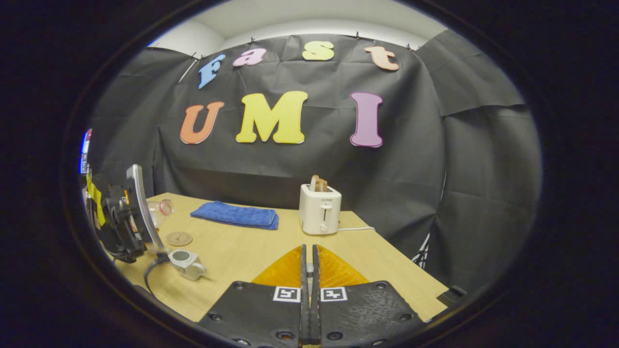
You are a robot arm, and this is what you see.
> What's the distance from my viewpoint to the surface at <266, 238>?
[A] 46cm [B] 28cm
A
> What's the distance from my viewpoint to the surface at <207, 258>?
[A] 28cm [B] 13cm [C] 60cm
A
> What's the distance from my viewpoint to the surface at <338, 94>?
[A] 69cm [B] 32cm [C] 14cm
A
